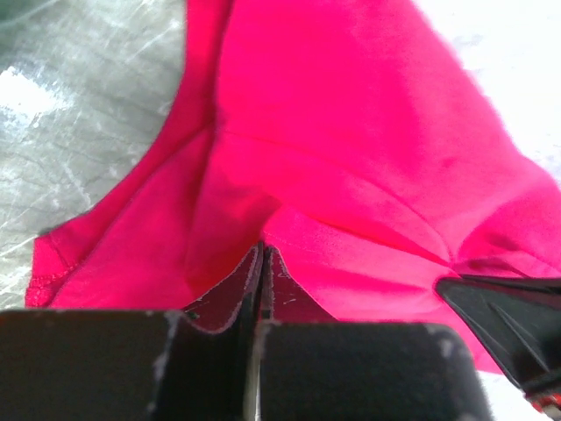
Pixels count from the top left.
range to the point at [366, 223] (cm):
21.3
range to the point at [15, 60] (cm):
11.7
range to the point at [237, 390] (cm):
6.4
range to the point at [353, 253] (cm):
21.2
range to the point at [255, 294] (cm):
9.5
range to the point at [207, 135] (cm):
15.6
